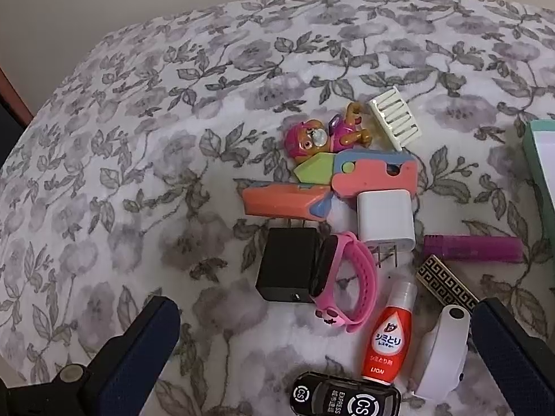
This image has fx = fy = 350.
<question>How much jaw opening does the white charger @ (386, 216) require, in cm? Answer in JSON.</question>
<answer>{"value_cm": 4.2}</answer>
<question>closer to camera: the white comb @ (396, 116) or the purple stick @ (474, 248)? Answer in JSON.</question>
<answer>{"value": "purple stick"}</answer>
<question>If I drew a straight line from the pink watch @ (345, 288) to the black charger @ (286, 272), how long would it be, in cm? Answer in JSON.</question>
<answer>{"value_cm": 4.9}</answer>
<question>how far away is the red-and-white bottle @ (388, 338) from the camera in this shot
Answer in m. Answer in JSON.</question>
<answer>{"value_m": 0.213}</answer>
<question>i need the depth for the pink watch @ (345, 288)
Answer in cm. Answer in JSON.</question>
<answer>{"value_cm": 25.6}</answer>
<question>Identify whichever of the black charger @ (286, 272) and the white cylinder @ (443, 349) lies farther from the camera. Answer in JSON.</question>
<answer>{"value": "black charger"}</answer>
